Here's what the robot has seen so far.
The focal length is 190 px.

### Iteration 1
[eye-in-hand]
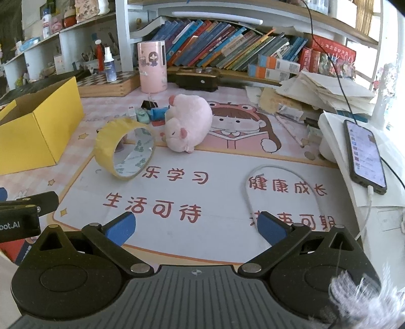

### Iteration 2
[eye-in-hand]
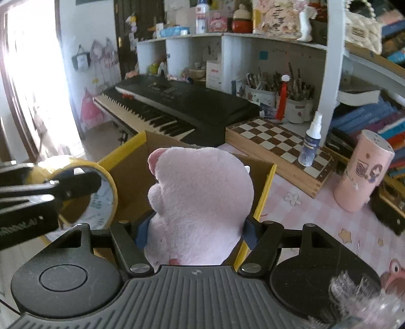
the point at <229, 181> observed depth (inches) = 4.2
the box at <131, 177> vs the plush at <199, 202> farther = box
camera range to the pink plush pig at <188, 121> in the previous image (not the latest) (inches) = 11.5
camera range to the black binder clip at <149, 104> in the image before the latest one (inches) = 16.4
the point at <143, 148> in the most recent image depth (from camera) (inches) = 13.7
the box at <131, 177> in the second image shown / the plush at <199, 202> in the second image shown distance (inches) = 10.6
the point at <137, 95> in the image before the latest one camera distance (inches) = 20.9
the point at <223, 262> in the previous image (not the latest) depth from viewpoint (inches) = 7.3
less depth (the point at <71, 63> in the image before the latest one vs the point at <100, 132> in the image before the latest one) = point at <100, 132> in the image before the latest one
